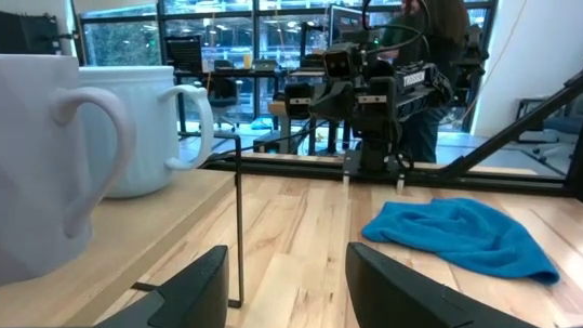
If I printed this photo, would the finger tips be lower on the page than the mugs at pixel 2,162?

yes

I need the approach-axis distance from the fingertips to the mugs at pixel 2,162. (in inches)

1.6 in

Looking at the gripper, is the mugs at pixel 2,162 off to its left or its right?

left

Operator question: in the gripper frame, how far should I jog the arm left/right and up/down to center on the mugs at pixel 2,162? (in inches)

left by 4.4 in / up by 0.8 in

